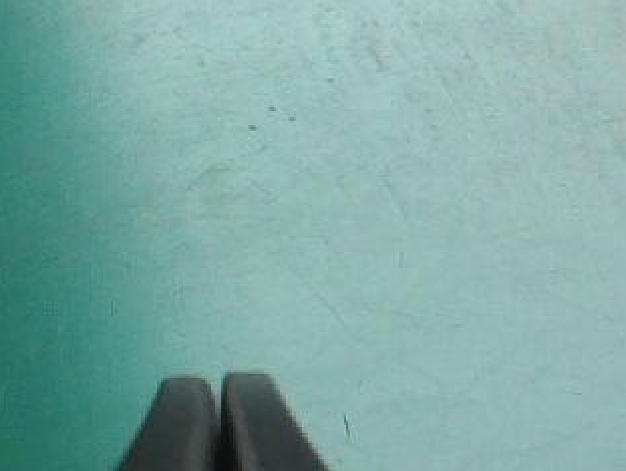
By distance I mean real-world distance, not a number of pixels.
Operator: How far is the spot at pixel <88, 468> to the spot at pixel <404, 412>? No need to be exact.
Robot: Estimated: 4in.
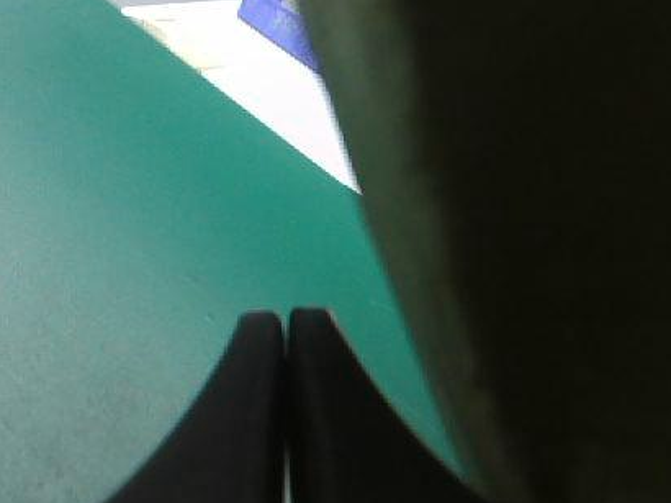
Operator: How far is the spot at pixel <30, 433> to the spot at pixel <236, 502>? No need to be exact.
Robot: Estimated: 15in.
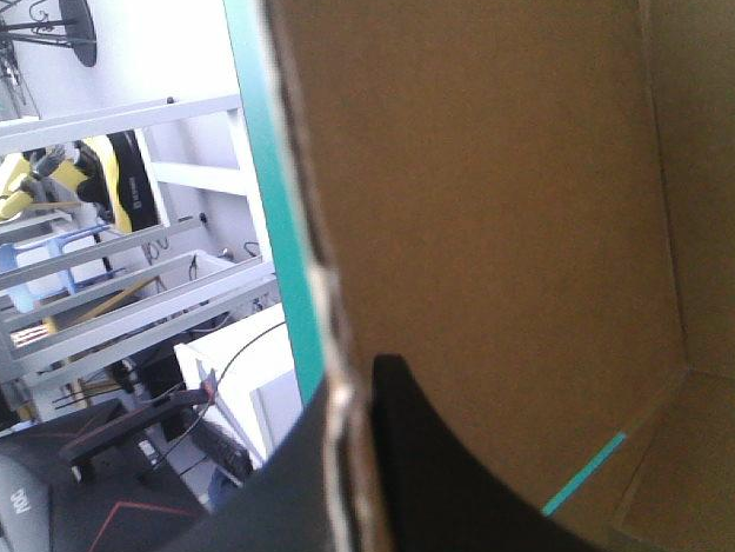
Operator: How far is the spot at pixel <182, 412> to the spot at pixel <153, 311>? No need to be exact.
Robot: Estimated: 18in.
